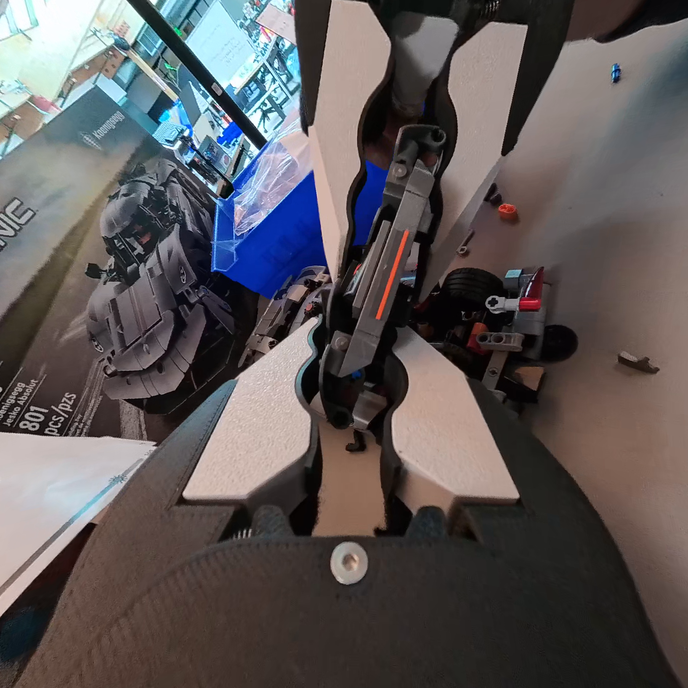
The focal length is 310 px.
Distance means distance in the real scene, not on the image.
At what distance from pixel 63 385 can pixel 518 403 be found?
320 millimetres

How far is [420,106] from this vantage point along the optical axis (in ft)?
0.486

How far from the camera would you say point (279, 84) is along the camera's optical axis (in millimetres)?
4373

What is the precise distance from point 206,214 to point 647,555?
0.514 m

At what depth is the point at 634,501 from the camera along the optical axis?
13.1 cm

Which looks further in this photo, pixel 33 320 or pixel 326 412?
pixel 33 320

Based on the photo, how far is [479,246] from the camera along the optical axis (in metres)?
0.253

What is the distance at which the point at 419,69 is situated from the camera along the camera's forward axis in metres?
0.136

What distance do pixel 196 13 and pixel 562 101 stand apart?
6302mm

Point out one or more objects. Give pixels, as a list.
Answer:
- half-built car (501,320)

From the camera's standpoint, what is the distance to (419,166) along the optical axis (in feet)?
0.342

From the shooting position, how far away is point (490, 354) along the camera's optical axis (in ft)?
0.580

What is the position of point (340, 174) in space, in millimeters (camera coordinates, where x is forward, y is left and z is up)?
(125, 1, 68)

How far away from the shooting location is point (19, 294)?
238 millimetres

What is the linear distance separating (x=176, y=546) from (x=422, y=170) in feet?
0.395

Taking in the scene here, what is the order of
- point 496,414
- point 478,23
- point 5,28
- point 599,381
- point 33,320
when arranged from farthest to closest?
point 5,28 → point 33,320 → point 599,381 → point 478,23 → point 496,414

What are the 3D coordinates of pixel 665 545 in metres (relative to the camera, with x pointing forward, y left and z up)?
(0.120, -0.133, -0.083)

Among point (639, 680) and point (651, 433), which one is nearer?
point (639, 680)
